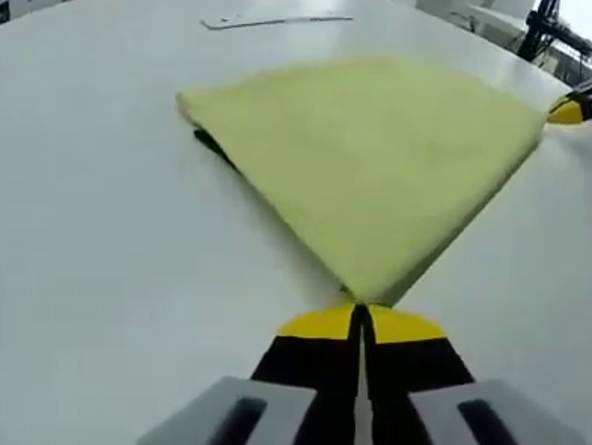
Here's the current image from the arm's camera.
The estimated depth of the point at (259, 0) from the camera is 0.53 metres.
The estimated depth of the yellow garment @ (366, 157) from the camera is 0.20 metres.
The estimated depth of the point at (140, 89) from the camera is 0.25 metres.
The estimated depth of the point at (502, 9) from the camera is 3.11 metres.
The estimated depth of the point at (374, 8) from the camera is 0.64 metres.
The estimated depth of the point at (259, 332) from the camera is 0.13 metres.
